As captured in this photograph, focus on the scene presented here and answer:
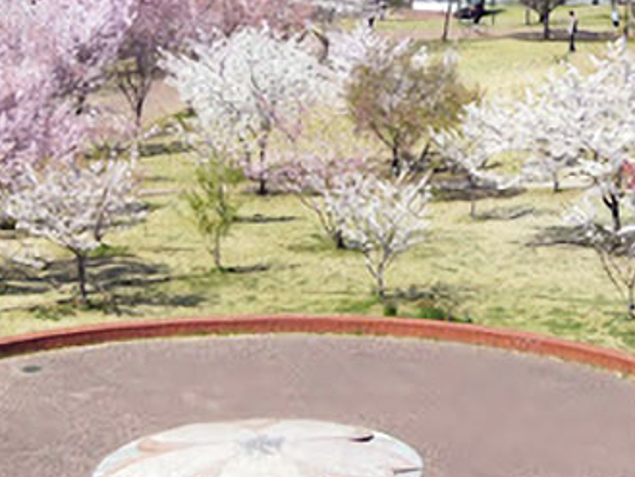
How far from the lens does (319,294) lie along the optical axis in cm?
3459

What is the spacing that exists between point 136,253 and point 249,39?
824 cm

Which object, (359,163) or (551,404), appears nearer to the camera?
(551,404)

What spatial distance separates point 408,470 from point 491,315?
7.50 meters

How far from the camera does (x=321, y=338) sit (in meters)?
31.8

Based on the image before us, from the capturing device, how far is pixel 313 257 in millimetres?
37782

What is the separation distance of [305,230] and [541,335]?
34.8 feet

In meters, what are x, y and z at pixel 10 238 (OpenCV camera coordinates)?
(-6.48, -0.01, 39.70)

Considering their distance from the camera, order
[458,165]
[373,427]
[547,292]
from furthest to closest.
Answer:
1. [458,165]
2. [547,292]
3. [373,427]

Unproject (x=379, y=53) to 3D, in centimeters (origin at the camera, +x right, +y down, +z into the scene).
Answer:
(155, -465, 4628)

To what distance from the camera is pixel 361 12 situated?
63.0m

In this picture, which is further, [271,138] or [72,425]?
[271,138]

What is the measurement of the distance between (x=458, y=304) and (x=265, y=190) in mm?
12375

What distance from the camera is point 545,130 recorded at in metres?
37.5

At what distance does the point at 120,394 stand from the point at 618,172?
468 inches

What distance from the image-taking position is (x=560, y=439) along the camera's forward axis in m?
26.9

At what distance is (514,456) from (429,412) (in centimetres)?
222

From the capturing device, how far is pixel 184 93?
45214 mm

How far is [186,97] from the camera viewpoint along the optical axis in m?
45.0

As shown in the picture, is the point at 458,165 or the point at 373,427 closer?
the point at 373,427

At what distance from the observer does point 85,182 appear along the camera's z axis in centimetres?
3348

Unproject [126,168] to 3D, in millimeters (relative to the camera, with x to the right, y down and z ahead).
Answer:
(-3468, -1269, 33960)

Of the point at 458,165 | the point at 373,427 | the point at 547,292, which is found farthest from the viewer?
the point at 458,165
